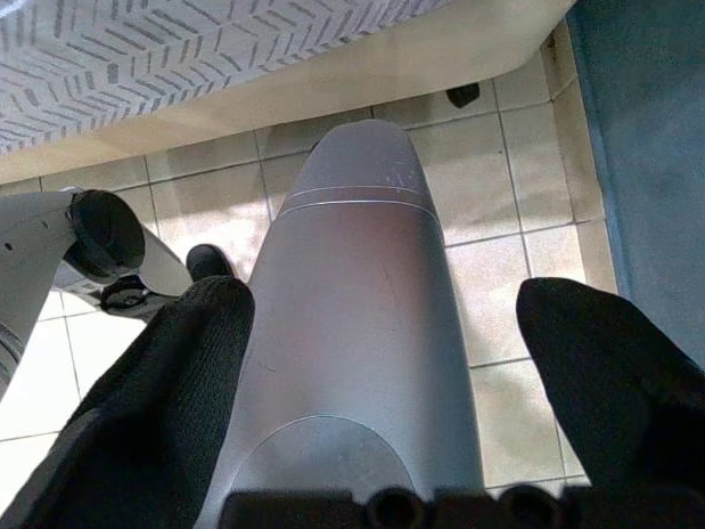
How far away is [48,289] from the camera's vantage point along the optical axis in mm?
329

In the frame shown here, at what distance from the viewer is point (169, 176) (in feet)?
2.295

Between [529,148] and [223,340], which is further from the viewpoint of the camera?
[529,148]

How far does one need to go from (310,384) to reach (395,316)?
1.43 inches

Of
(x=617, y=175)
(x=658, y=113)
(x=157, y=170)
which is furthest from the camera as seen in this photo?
(x=157, y=170)

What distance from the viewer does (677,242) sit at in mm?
472

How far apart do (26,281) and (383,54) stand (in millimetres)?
366

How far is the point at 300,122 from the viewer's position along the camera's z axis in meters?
0.675

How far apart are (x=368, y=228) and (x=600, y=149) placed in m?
0.507

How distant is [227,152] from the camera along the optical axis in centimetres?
68.8

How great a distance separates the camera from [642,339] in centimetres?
7.1

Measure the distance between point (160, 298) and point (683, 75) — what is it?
1.803ft

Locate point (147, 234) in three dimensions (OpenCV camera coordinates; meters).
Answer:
(-0.202, -0.030, 0.458)

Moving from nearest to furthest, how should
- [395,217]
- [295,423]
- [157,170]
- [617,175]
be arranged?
[295,423], [395,217], [617,175], [157,170]

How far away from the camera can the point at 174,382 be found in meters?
0.066

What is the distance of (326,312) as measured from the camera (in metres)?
0.146

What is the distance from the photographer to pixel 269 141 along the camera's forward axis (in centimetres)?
68.1

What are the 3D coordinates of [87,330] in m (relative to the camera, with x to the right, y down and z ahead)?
(-0.425, 0.105, 0.745)

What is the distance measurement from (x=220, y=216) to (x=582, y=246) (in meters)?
0.533

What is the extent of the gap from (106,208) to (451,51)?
395mm

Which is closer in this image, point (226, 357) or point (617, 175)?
point (226, 357)

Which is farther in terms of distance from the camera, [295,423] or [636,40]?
[636,40]

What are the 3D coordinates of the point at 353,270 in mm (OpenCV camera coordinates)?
(0, 2, 162)
